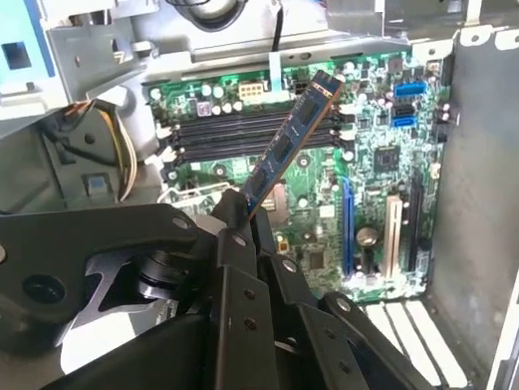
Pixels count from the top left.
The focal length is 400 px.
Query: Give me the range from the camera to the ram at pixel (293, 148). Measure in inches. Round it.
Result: Around 5 inches.
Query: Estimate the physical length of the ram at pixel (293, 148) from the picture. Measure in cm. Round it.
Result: Somewhere around 5 centimeters.
